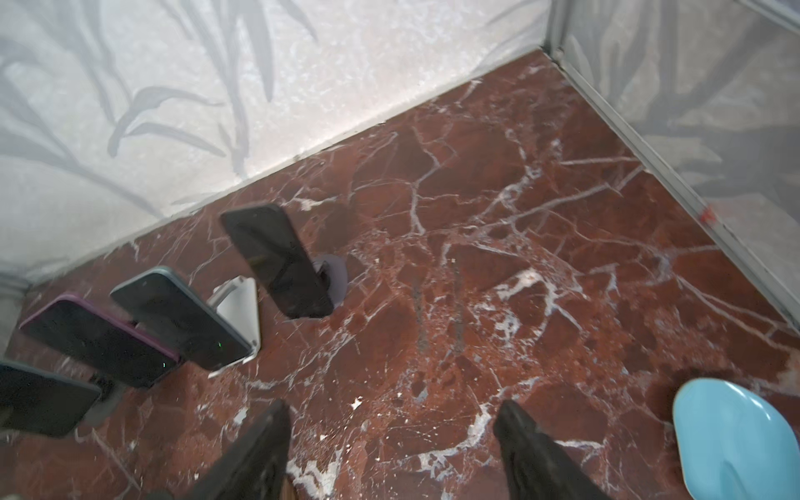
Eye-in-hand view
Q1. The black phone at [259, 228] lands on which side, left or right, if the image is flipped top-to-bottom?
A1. left

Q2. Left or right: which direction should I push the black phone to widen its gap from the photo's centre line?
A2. left

